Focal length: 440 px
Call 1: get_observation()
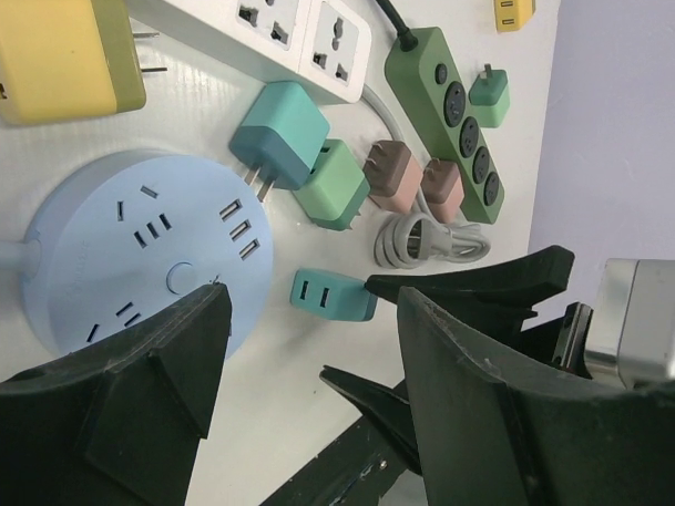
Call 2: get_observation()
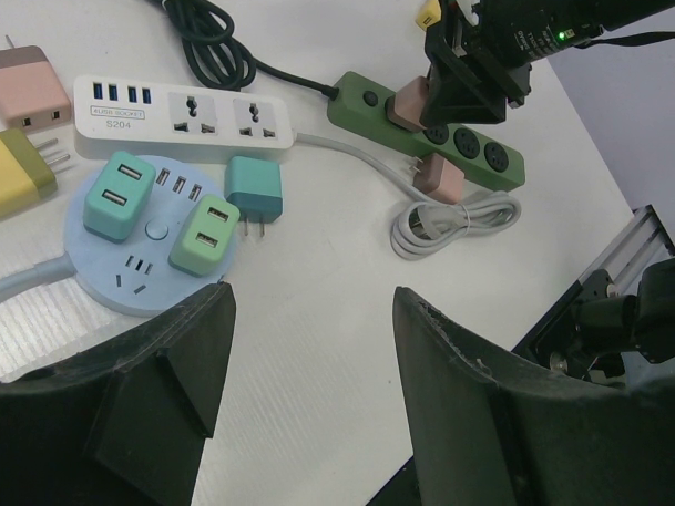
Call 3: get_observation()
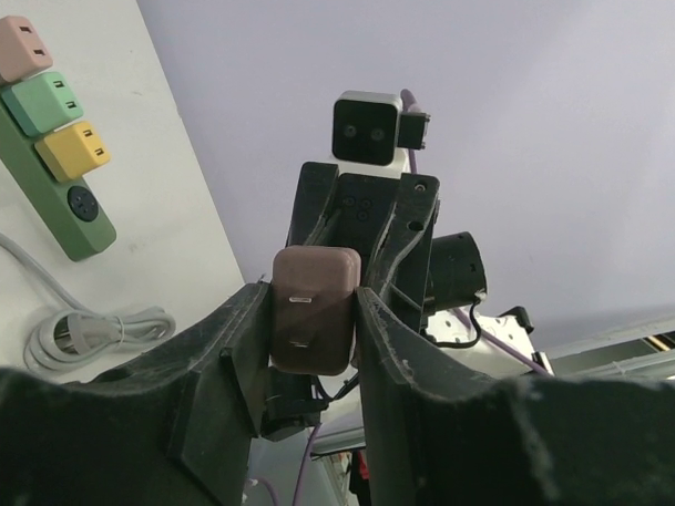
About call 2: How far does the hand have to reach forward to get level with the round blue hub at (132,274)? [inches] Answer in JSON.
{"estimate_in": 2.9}
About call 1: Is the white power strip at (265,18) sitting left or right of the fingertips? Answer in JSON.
{"estimate": "left"}
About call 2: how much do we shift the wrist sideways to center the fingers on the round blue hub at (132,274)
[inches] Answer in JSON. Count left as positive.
{"left_in": 4.6}
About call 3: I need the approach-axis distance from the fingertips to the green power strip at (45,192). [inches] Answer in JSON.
{"estimate_in": 7.6}
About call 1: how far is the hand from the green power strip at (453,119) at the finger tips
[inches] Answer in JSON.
{"estimate_in": 10.3}
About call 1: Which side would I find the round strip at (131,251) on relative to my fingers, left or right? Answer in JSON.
{"estimate": "left"}
